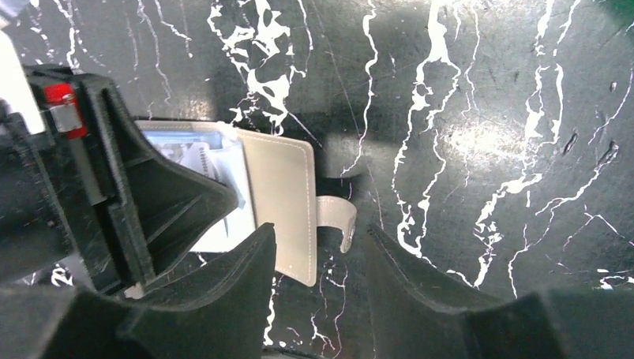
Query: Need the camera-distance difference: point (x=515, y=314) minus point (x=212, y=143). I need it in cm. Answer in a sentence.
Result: Depth difference is -19.8 cm.
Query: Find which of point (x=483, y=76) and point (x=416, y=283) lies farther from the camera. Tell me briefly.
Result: Probably point (x=483, y=76).
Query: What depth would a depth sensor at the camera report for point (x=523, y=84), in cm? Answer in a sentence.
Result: I'd say 18.7 cm.
